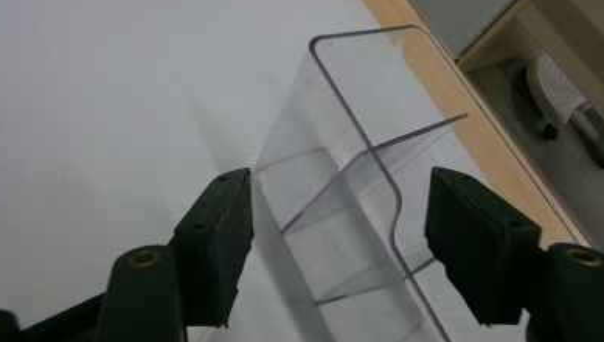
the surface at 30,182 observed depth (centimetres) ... 15.9
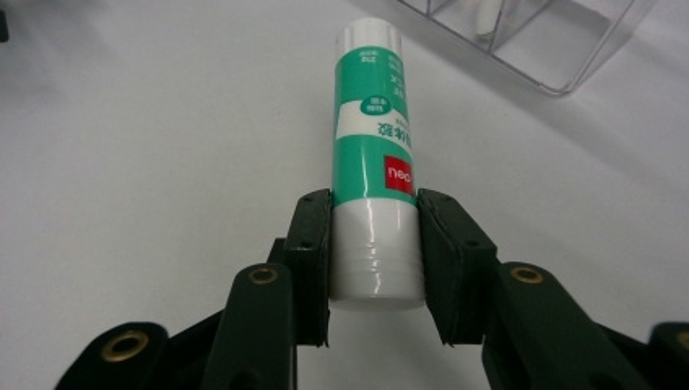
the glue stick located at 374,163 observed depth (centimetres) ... 8.1
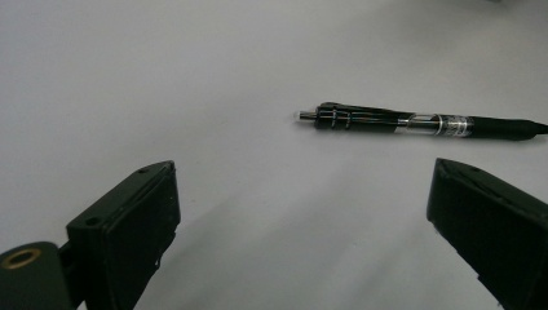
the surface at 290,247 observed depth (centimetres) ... 11.8
